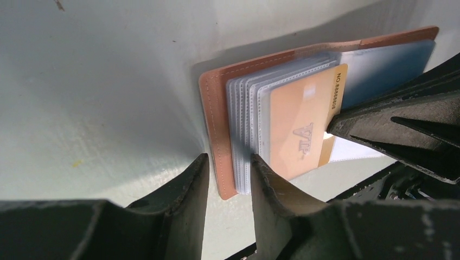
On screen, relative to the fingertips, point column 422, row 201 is lower.
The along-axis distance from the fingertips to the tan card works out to 0.5 inches.
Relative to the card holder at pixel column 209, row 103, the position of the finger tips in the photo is lower.
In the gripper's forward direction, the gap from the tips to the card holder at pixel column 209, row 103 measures 0.6 inches.
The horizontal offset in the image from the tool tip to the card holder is 0.4 inches left.
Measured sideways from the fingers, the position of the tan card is 1.6 inches right.
